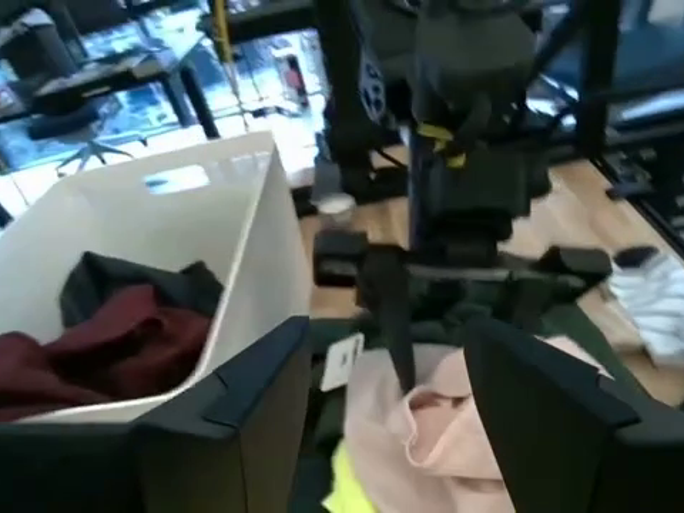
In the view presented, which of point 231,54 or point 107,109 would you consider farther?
point 107,109

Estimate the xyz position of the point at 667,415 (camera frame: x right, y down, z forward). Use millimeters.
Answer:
(43, 21, 61)

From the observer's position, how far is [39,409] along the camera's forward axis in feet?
0.904

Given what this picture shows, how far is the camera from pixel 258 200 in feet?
1.379

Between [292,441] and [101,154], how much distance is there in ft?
12.539

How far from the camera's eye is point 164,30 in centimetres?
293.6

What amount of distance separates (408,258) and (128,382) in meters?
0.216

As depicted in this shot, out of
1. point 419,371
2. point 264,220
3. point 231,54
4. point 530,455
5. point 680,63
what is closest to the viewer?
point 530,455

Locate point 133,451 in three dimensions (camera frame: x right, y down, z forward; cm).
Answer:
(-1.6, 1.5, 3.4)

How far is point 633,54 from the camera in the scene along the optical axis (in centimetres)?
167.0

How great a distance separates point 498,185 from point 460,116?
54mm

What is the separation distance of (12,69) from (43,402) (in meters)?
2.877

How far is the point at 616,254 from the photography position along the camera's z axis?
1.776ft

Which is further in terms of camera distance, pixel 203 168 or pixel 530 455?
pixel 203 168

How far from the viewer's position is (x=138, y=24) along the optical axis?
2903 millimetres

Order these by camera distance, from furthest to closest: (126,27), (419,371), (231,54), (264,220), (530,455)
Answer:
(126,27) > (231,54) > (264,220) > (419,371) > (530,455)

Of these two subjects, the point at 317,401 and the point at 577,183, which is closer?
the point at 317,401

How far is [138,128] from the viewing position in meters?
3.402

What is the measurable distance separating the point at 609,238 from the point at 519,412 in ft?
2.009

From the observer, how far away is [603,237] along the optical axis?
0.604m

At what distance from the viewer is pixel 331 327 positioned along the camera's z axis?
42.7 centimetres

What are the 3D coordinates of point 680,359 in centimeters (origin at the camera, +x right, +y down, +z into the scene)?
(31.6, 9.7, 42.9)

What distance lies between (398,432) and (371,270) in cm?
10.1
